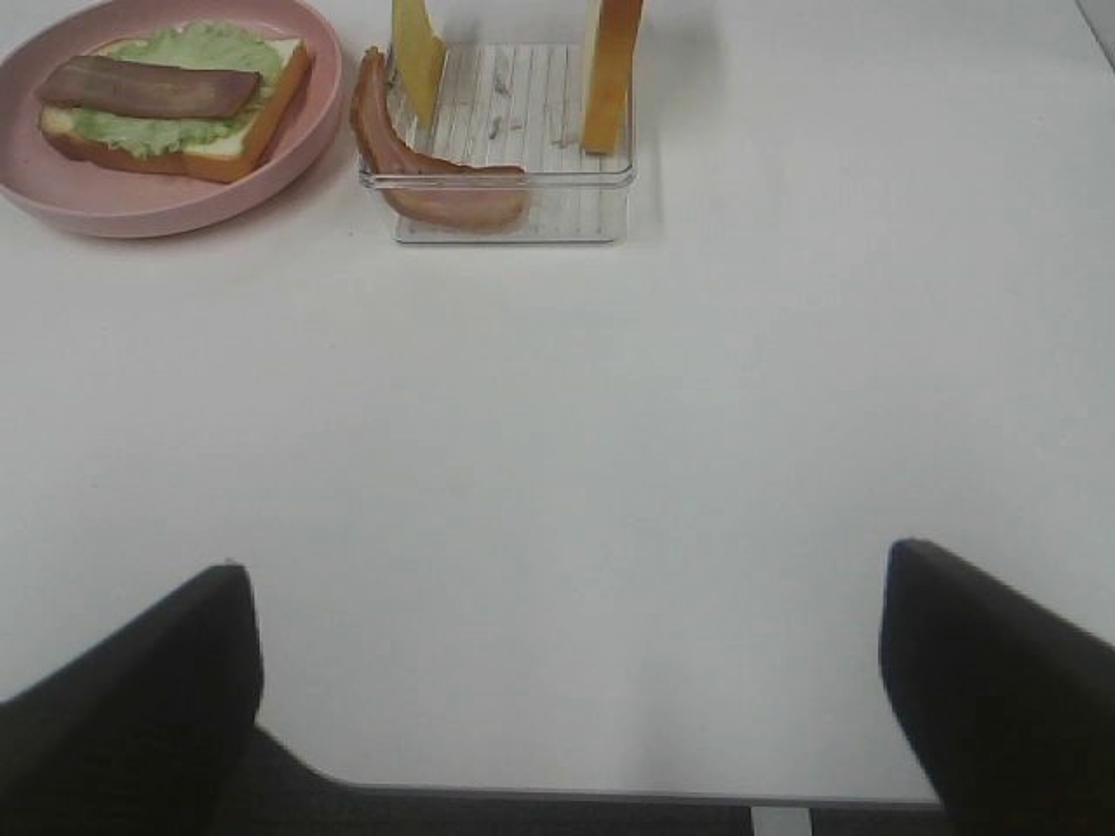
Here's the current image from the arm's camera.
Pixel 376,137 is 46 mm above the table.
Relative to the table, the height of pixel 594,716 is 0 mm.
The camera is 319 mm above the table.
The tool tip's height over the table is 202 mm.
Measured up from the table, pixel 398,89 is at 22 mm.
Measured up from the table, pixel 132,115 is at 16 mm.
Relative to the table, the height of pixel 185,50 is 15 mm.
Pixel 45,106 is 17 mm above the table.
